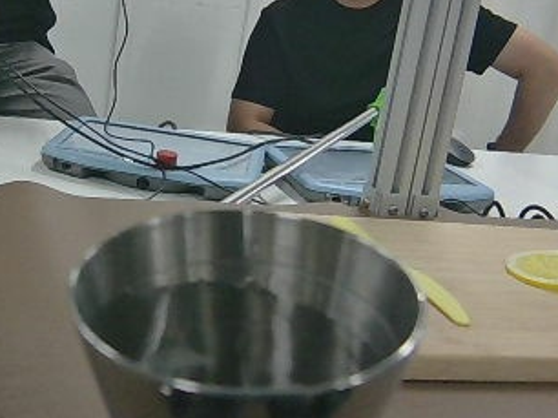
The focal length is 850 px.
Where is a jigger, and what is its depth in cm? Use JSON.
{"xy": [252, 336], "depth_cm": 14.4}
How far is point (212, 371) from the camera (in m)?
0.145
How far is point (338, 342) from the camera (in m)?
0.136
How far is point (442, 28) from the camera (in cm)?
74.7
